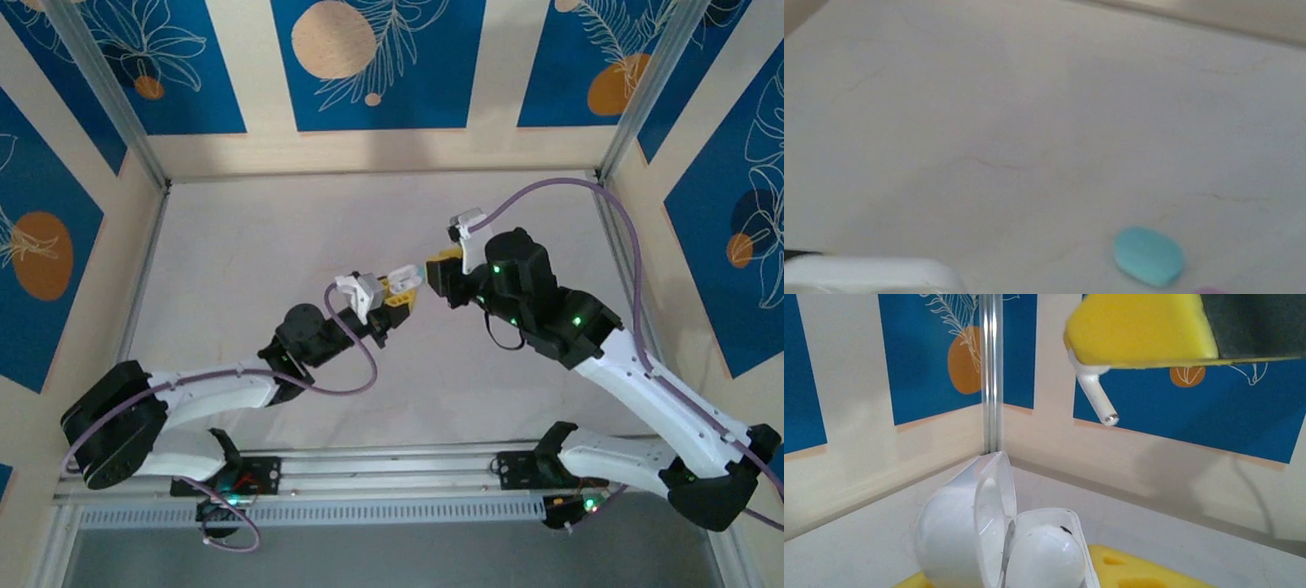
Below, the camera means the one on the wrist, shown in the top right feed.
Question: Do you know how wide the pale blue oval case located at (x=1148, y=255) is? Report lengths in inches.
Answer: 2.4 inches

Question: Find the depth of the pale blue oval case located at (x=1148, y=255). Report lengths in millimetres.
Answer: 399 millimetres

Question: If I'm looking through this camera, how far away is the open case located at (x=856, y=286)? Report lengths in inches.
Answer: 5.2 inches

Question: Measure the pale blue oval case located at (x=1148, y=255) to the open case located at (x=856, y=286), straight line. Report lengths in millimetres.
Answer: 322 millimetres

